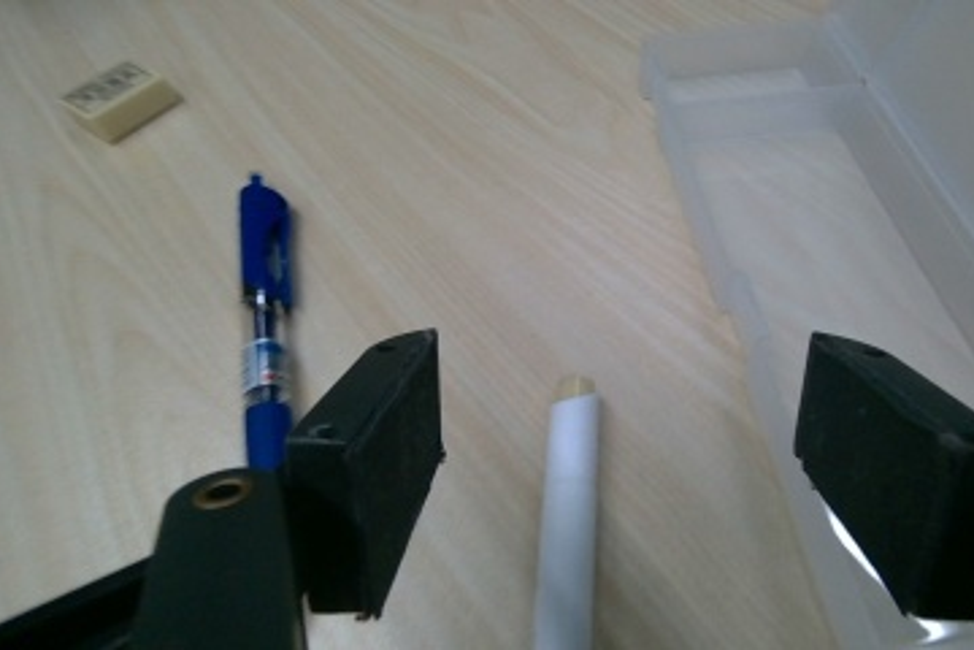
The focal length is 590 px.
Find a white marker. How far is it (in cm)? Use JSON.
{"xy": [564, 594], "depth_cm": 12.8}
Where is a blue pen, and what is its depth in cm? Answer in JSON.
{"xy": [266, 220], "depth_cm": 19.0}
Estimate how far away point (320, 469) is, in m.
0.065
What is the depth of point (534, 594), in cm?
13.7
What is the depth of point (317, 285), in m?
0.187
